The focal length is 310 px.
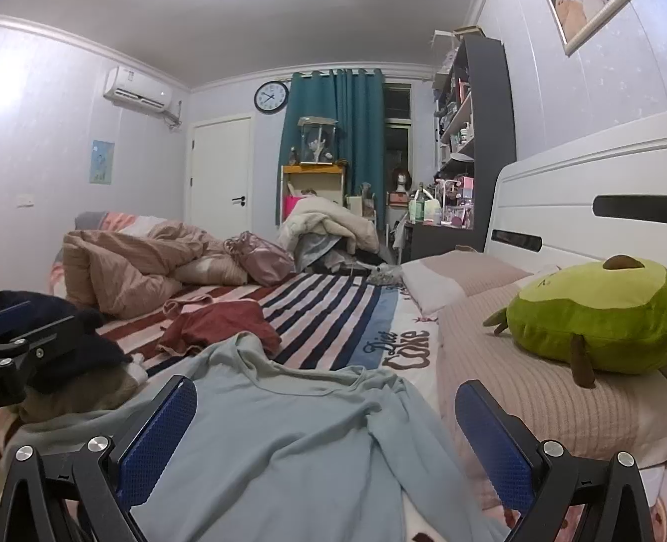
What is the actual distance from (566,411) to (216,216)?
3726 millimetres

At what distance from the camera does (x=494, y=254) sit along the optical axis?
1.349m

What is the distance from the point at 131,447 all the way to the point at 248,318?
0.657m

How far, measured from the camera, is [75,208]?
1911mm

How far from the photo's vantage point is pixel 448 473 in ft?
0.887

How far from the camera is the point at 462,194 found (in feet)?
6.935

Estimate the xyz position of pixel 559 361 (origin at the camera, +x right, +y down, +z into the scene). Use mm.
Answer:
(369, 137, 381)

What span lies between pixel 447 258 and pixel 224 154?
118.35 inches

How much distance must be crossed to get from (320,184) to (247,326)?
103.26 inches

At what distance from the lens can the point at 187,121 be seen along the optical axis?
3.320m

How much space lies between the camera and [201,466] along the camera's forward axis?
0.299 meters

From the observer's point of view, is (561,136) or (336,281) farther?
(336,281)

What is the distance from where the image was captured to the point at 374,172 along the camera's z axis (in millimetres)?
3028

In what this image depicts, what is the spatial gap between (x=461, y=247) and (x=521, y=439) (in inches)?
63.68

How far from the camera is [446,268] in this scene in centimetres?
119.9

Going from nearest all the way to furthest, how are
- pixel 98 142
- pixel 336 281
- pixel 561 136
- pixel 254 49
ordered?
pixel 561 136 < pixel 336 281 < pixel 98 142 < pixel 254 49

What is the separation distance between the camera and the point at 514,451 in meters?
0.063

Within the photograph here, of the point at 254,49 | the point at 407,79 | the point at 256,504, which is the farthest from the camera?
the point at 407,79

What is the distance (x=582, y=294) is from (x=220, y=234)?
3626 mm

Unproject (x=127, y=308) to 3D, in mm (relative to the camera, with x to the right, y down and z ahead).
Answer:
(-610, 101, 759)

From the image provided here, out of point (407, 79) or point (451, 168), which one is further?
point (407, 79)

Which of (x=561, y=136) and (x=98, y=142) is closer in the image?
(x=561, y=136)

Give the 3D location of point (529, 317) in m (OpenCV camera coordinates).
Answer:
(0.329, 0.071, 0.434)
